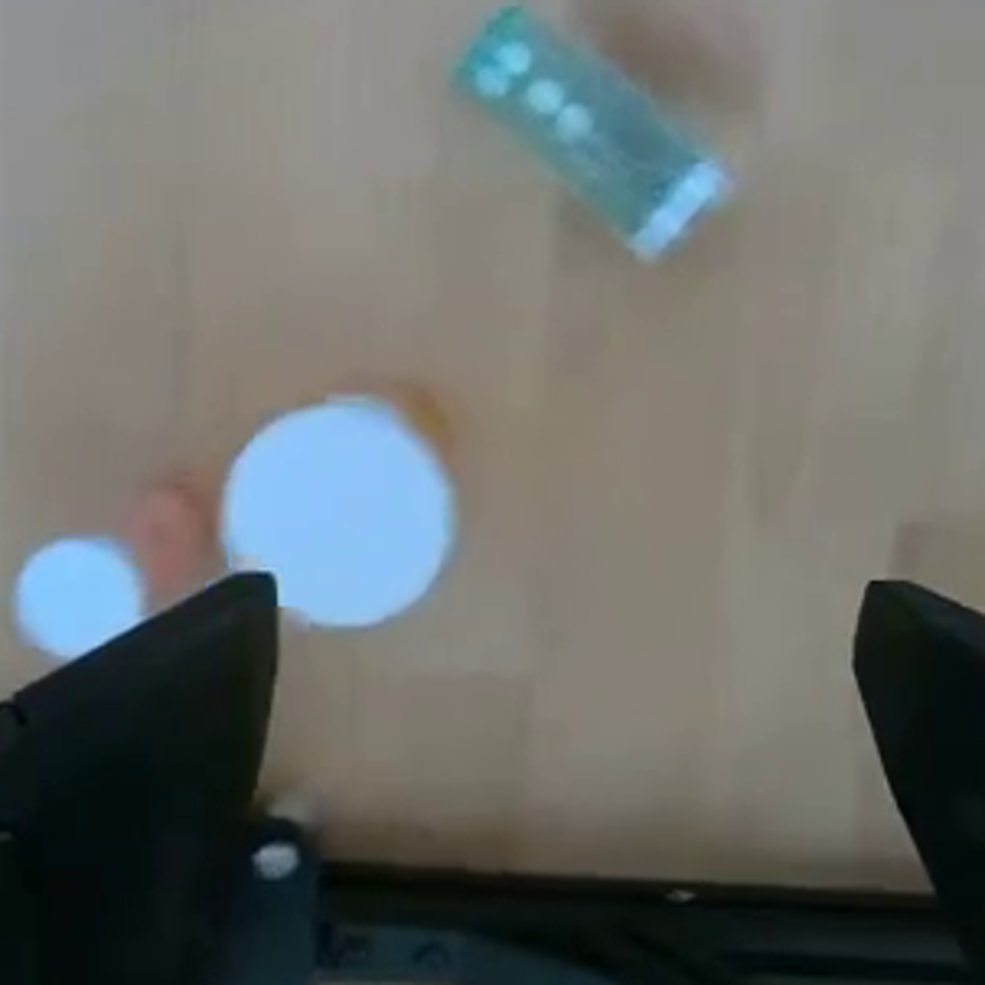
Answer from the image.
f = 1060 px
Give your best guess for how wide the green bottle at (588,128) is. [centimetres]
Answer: 2.7
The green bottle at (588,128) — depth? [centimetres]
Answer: 24.0
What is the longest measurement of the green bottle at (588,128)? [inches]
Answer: 2.7
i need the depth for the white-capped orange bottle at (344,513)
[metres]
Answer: 0.208
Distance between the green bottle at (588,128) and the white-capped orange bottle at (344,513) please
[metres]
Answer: 0.105
